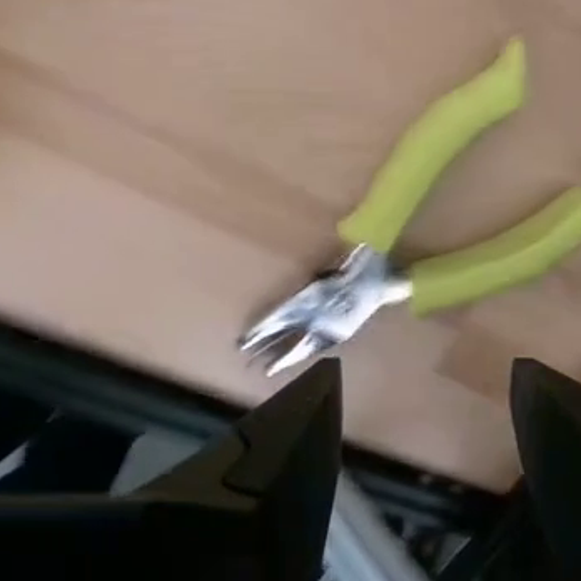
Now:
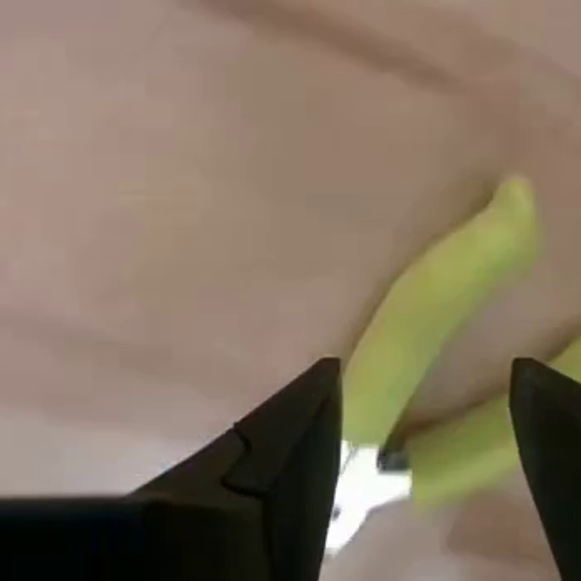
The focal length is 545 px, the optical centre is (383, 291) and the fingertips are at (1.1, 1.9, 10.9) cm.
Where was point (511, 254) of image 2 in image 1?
[503, 101]
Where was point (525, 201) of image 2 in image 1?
[522, 61]
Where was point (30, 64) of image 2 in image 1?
out of view
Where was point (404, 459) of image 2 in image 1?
[403, 275]
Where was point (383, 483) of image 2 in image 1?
[387, 287]
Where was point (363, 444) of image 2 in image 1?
[373, 249]
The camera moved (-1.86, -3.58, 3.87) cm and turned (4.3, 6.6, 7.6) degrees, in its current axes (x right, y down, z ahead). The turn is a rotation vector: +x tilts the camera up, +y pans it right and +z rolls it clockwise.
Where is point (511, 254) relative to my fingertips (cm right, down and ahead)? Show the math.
In image 1: (503, 101)
Lens distortion: small
Corrected for the turn = (503, 101) rotated by (-4.3, -6.6, -7.6) degrees = (414, 139)
Shift in y = 139 - 254 = -115 px
Pixels from centre = 139 - 291 = -152 px
Depth = (focal length * move down - pixels from centre * move ahead) / shift = (545 * (-3.58) - (-152) * 3.87) / (-115) = (-1951.1 - (-588.24)) / (-115) = -1362.86 / (-115) = 11.9 cm
Right of the camera = (x - centre x) * depth / focal length = (511 - 383) * 11.9 / 545 = 2.8 cm
Down from the camera = (y - centre y) * depth / focal length = (254 - 291) * 11.9 / 545 = -0.8 cm
From the fingertips = (right, down, depth) - fingertips = (2.8, -0.8, 11.9) - (1.1, 1.9, 10.9) = (1.7, -2.7, 1.0) cm
Between the fingers? no
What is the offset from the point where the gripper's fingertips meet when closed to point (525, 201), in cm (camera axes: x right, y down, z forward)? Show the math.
In image 1: (522, 61)
Lens distortion: small
Corrected for the turn = (522, 61) rotated by (-4.3, -6.6, -7.6) degrees = (427, 100)
Shift in y = 100 - 201 = -101 px
Pixels from centre = 100 - 291 = -191 px
Depth = (focal length * move down - pixels from centre * move ahead) / shift = (545 * (-3.58) - (-191) * 3.87) / (-101) = (-1951.1 - (-739.17)) / (-101) = -1211.93 / (-101) = 12.0 cm
Right of the camera = (x - centre x) * depth / focal length = (525 - 383) * 12.0 / 545 = 3.1 cm
Down from the camera = (y - centre y) * depth / focal length = (201 - 291) * 12.0 / 545 = -2.0 cm
From the fingertips = (right, down, depth) - fingertips = (3.1, -2.0, 12.0) - (1.1, 1.9, 10.9) = (2.0, -3.9, 1.1) cm
Between the fingers? no
